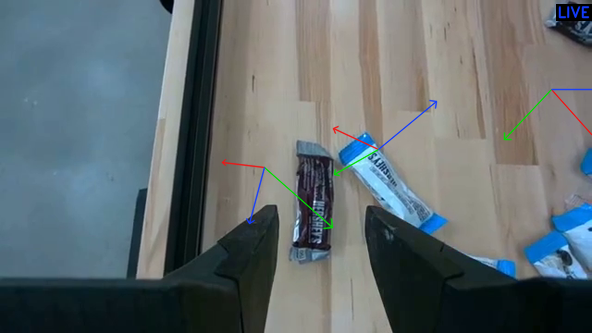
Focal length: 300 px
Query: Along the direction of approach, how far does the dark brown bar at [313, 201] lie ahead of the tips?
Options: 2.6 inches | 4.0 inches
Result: 4.0 inches
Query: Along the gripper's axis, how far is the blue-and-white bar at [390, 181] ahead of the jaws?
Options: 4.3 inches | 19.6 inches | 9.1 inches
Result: 4.3 inches
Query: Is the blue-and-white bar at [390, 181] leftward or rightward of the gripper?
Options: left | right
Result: right
